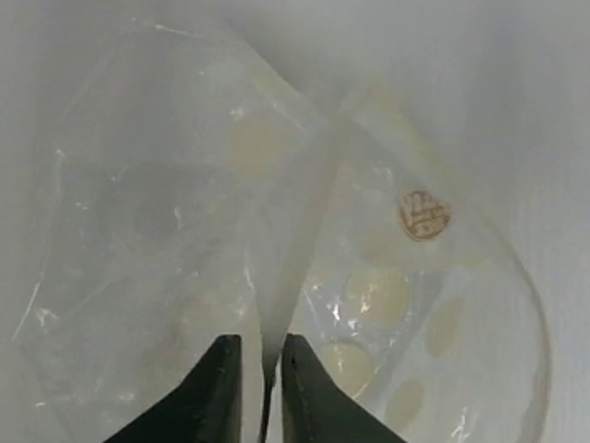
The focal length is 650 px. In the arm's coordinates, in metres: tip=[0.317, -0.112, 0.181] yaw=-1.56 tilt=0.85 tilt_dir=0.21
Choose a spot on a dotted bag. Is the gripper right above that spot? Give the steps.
Dotted bag: pixel (412, 285)
Going straight down, the gripper lands at: (339, 293)
Offset right in the picture ≈ 0.035 m
Offset up in the picture ≈ 0.005 m
Picture right, in the arm's axes = (cos(yaw), sin(yaw)) = (cos(-1.56), sin(-1.56)) = (0.011, -1.000)
Picture up, in the arm's axes = (-sin(yaw), cos(yaw)) = (1.000, 0.011)
Move = offset right × picture right + offset up × picture up = 0.035 × (0.011, -1.000) + 0.005 × (1.000, 0.011) = (0.005, -0.035) m
Target = tip + move = (0.317, -0.112) + (0.005, -0.035) = (0.322, -0.147) m
Distance to move = √(0.005² + (-0.035)²) = 0.035 m
Lined up (within 0.02 m)? 0.035 ≥ 0.02, so no
